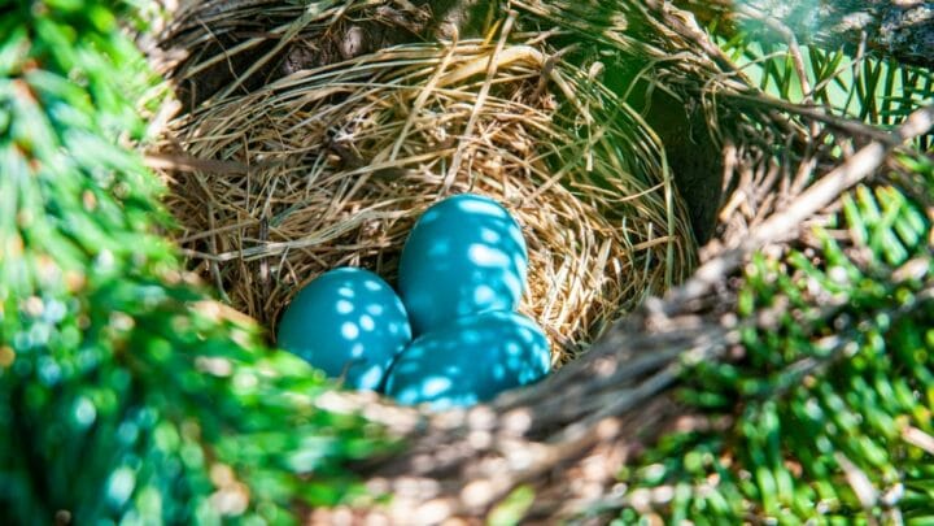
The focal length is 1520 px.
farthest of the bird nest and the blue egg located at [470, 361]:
The bird nest.
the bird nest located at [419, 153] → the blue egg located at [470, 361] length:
64 millimetres.
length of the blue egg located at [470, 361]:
27 millimetres.
